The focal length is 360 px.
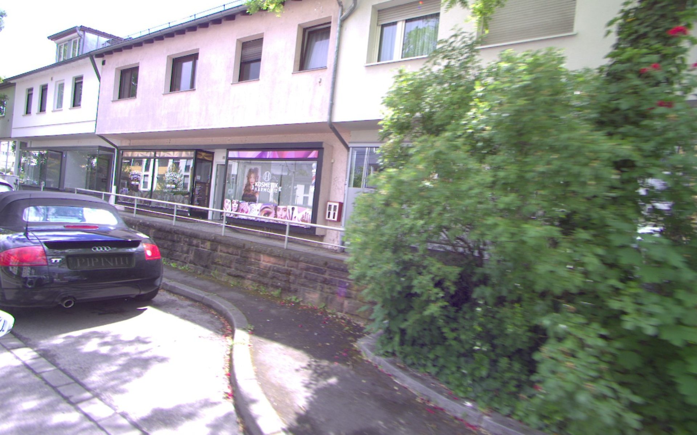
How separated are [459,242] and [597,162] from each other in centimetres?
89

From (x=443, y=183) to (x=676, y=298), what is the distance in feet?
5.17

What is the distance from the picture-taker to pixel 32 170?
815 inches

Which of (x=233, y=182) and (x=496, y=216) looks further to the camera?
(x=233, y=182)

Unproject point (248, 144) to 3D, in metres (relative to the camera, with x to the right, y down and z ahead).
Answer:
(-3.28, -2.58, 11.57)

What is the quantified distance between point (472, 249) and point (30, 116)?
24.7m

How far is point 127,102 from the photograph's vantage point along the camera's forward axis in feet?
44.5

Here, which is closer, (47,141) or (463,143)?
(463,143)

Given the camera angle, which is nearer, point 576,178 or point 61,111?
point 576,178

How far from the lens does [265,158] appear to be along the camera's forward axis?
418 inches

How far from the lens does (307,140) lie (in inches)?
405

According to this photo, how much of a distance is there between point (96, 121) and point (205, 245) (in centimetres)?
1265

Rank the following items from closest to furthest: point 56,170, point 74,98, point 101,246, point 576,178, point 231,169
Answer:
point 576,178
point 101,246
point 231,169
point 74,98
point 56,170

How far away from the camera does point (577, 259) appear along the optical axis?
2.08 meters

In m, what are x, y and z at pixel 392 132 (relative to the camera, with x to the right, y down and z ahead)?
(0.42, -0.88, 3.46)

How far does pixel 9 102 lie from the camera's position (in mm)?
23158

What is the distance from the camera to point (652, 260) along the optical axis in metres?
2.02

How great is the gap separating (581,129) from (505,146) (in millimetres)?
408

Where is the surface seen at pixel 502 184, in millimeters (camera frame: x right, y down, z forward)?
(909, -247, 2129)

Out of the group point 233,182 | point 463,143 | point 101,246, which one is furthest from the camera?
point 233,182

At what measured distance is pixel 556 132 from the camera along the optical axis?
210 cm

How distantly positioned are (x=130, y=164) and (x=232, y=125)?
295 inches

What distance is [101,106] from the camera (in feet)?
47.9
